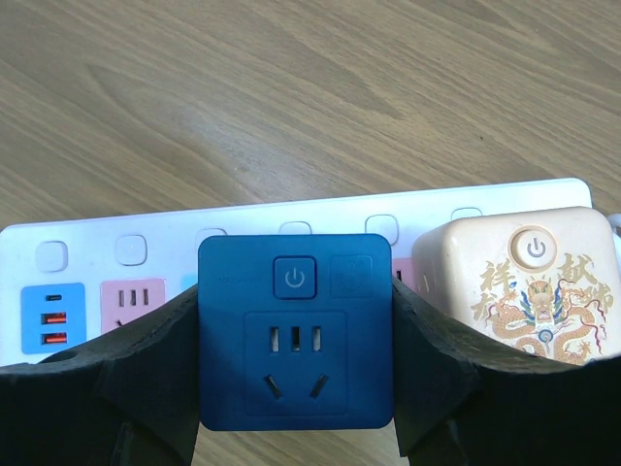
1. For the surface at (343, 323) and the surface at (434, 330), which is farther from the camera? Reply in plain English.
The surface at (343, 323), I'd say.
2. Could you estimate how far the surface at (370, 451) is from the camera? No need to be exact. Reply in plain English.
0.20 m from the camera.
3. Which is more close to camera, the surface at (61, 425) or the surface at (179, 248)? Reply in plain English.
That would be the surface at (61, 425).
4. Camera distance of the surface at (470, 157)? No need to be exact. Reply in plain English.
Depth: 0.20 m.
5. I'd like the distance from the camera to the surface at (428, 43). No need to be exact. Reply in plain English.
0.21 m, roughly.
